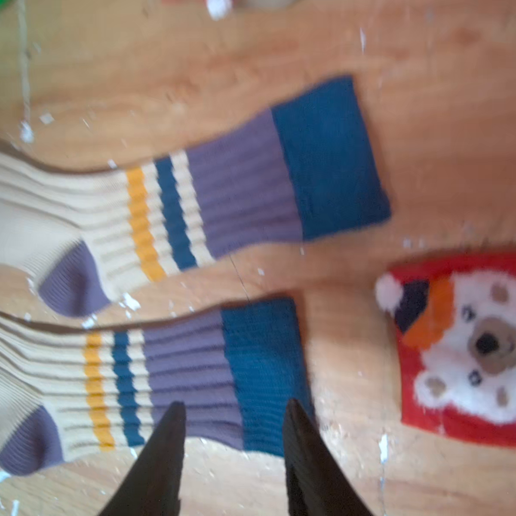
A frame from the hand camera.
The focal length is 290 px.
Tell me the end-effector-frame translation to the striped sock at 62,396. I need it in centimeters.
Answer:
12.5 centimeters to the left; 9.0 centimeters down; 7.8 centimeters forward.
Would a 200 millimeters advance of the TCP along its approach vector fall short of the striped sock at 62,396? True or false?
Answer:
False.
